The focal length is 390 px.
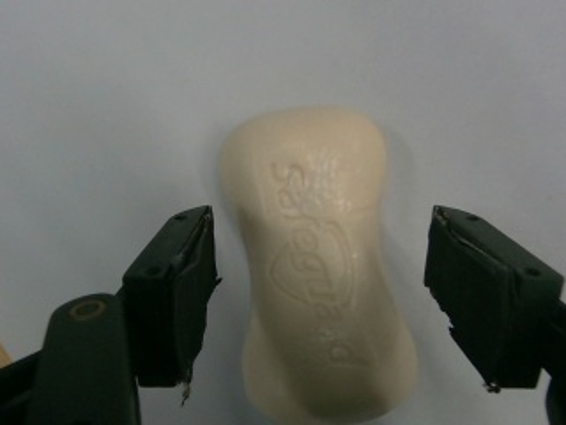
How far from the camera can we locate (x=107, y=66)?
0.147 m

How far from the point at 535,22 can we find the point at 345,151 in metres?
0.098

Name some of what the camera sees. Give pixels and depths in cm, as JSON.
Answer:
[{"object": "pale blue mat", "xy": [48, 107], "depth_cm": 14.7}]

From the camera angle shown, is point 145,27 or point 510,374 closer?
point 510,374

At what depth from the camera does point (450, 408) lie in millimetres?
135

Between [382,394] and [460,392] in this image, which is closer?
[382,394]

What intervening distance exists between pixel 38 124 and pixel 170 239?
0.103m

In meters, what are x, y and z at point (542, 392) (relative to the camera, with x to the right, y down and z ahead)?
(0.090, 0.063, 0.131)

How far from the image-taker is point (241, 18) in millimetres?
147

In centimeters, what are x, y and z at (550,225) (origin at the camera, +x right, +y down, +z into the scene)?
(9.8, 0.5, 13.7)

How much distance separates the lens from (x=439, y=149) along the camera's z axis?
14.1 centimetres

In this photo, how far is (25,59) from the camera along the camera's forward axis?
149mm

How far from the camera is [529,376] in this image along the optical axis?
0.070 metres

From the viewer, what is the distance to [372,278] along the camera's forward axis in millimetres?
110

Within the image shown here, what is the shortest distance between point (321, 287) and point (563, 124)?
11.2 cm

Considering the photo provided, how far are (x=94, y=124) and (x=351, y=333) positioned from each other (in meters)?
0.119

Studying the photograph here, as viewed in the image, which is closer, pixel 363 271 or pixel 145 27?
pixel 363 271

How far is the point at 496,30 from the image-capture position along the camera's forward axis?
0.142 metres
